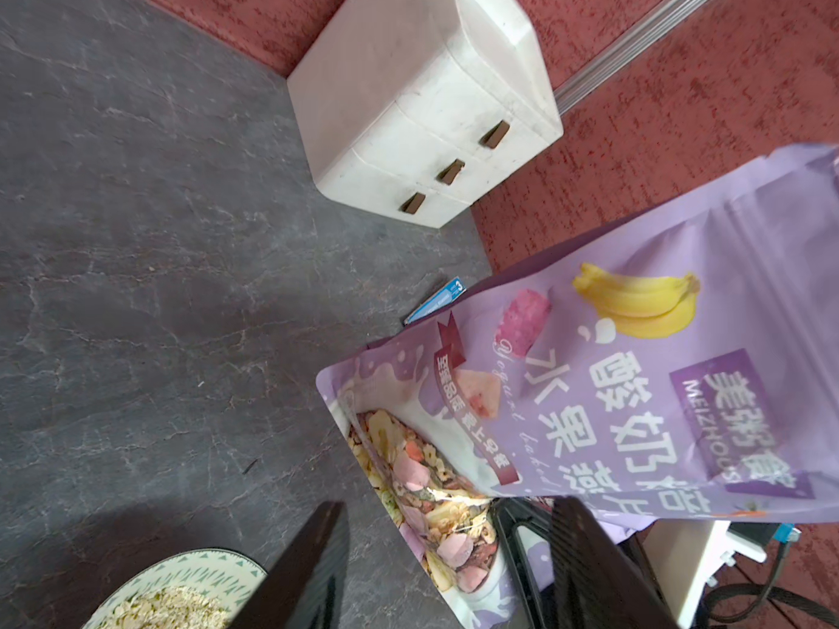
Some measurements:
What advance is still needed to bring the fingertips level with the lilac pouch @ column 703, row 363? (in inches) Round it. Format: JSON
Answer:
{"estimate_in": 2}
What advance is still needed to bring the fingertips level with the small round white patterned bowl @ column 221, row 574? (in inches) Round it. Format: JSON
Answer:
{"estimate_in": 3}
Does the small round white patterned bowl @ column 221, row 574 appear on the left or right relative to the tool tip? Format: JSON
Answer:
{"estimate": "left"}
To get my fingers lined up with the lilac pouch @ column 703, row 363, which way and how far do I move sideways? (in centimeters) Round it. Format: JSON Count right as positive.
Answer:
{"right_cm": 8}
